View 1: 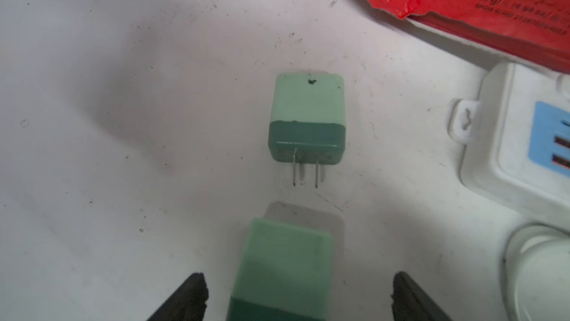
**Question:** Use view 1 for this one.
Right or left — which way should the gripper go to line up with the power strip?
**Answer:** right

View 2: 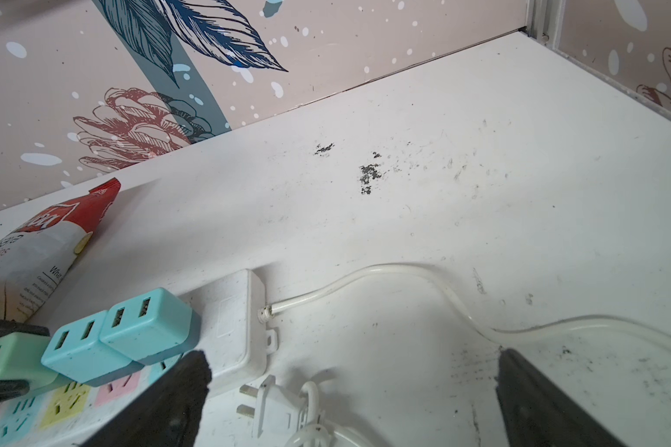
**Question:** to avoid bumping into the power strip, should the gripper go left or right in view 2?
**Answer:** right

